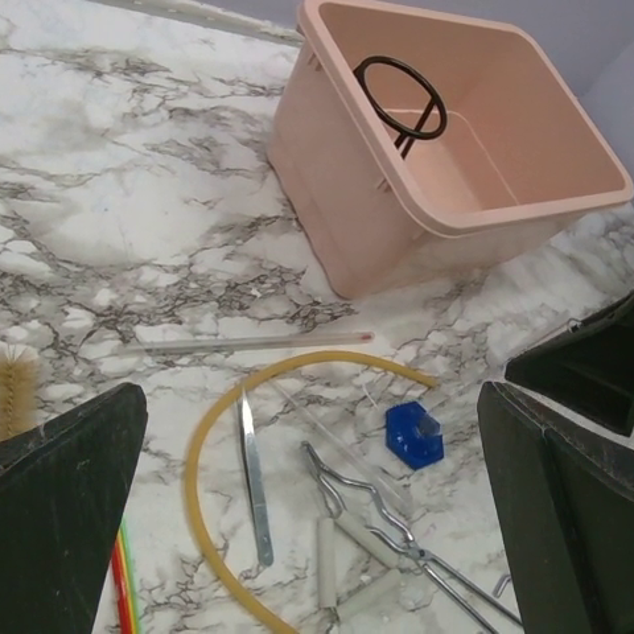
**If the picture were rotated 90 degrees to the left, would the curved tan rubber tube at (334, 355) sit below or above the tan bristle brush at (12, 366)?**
above

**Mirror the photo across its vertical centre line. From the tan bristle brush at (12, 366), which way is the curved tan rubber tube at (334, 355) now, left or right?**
left

